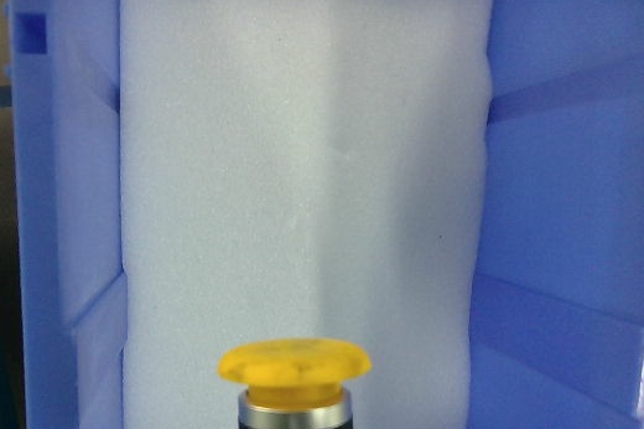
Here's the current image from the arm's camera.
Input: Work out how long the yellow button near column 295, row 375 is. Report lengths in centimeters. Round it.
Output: Best guess, 4 centimeters.
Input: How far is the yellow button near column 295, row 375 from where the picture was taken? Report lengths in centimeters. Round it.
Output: That's 15 centimeters.
